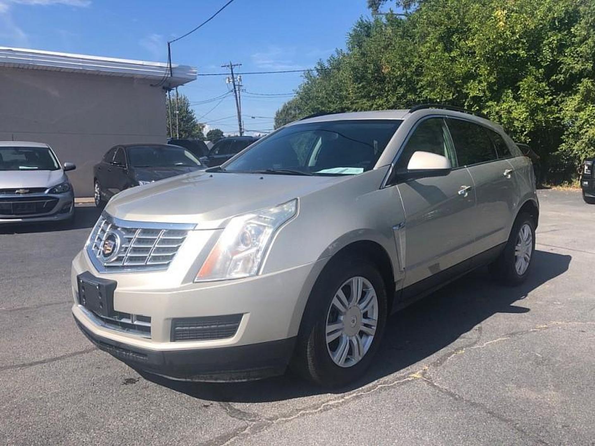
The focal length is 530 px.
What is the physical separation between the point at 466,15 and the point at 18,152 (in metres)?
13.8

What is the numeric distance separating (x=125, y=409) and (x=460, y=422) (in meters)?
1.93

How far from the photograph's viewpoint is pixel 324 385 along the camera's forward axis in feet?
10.6

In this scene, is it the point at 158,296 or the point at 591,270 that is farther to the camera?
the point at 591,270

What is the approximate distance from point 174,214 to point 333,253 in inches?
37.1

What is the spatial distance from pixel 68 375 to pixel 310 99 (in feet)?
108

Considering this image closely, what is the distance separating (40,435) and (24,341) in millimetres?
1577

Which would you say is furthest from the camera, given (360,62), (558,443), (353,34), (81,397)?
(353,34)

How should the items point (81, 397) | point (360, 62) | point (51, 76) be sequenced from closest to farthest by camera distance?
point (81, 397)
point (51, 76)
point (360, 62)

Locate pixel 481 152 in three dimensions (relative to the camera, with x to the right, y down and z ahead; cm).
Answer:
(180, -69, 516)

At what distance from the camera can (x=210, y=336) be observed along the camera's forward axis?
282 centimetres

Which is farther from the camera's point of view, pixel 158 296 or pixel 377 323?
pixel 377 323

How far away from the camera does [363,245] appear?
132 inches

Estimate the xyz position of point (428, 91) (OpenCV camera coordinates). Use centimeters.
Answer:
(437, -439, 1756)

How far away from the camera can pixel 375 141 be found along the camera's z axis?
4027 millimetres

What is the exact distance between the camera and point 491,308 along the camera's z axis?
4.95m

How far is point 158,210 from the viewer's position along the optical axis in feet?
10.2

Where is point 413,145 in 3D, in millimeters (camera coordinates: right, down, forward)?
(908, -610, 4129)

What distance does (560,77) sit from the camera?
16.0 metres

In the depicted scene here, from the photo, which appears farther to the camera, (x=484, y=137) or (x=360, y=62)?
(x=360, y=62)

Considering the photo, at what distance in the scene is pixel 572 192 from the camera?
1666cm

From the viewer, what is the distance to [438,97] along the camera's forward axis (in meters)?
17.1

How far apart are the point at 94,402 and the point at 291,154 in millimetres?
2367
